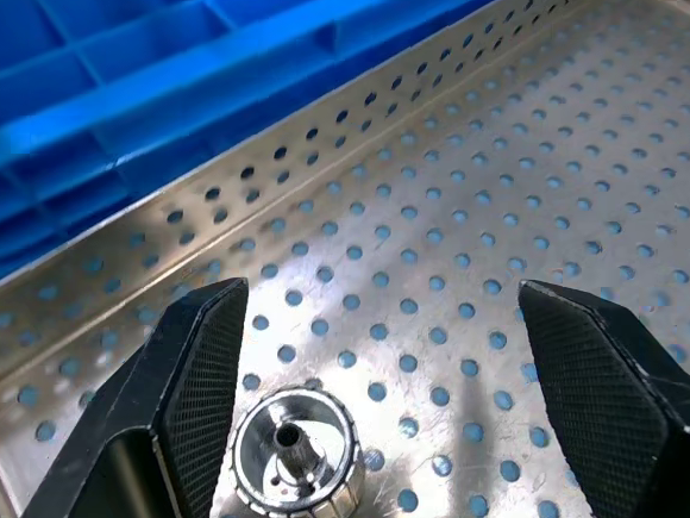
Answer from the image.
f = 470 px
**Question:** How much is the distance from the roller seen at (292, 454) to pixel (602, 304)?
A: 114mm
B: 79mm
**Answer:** B

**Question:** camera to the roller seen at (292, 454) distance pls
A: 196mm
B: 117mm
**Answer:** B

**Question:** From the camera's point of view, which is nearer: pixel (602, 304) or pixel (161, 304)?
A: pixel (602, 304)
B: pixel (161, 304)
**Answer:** A

